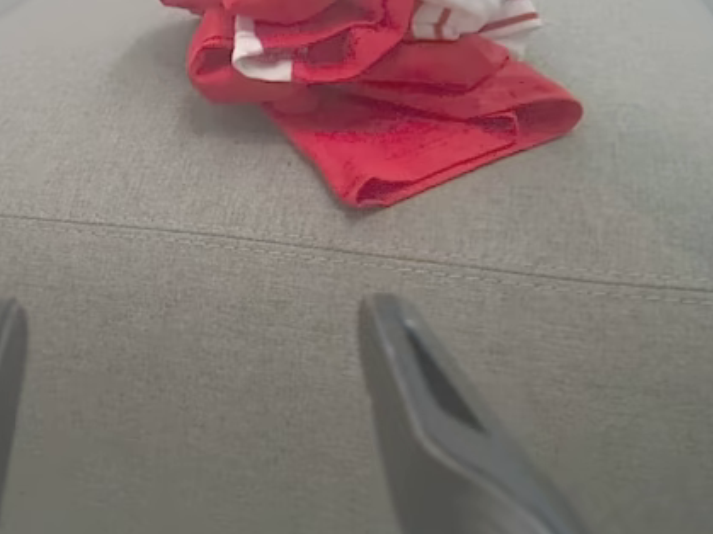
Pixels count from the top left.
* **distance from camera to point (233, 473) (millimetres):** 391
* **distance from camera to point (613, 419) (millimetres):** 358
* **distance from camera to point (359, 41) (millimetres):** 369
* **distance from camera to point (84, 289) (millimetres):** 366
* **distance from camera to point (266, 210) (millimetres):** 368
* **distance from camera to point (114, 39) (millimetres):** 484
